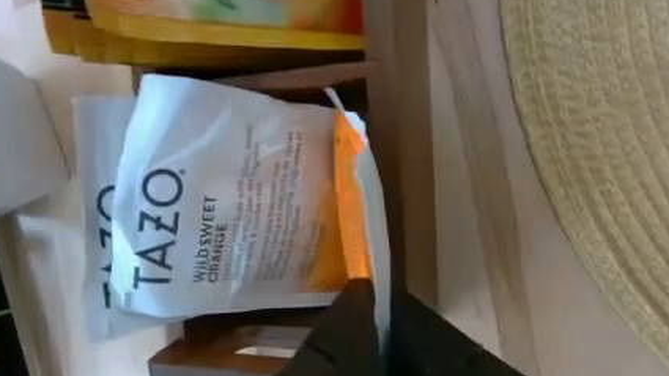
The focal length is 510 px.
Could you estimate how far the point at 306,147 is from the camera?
0.469 ft

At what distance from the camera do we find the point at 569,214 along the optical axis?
0.524 feet

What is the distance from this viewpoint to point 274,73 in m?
0.14

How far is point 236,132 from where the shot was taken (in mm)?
134

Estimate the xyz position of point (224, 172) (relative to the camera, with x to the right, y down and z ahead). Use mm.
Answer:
(-29, -4, 134)

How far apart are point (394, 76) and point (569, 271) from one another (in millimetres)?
88

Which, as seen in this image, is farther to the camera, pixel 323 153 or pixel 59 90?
pixel 59 90

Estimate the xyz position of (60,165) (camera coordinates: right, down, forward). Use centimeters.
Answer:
(-12.1, -1.0, 22.5)

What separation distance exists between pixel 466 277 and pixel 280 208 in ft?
0.23

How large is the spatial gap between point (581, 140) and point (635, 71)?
0.02 m

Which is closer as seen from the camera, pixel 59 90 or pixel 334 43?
pixel 334 43

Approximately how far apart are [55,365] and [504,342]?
0.696ft

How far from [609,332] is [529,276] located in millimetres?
30

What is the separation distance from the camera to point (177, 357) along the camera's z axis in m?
0.14

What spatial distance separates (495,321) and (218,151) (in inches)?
4.27

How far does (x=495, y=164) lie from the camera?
166 mm

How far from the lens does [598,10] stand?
5.95 inches

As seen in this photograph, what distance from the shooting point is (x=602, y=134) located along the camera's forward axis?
15.4cm

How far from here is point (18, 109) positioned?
0.21 meters

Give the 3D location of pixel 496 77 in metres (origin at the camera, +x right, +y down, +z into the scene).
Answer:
(0.052, -0.035, 0.164)
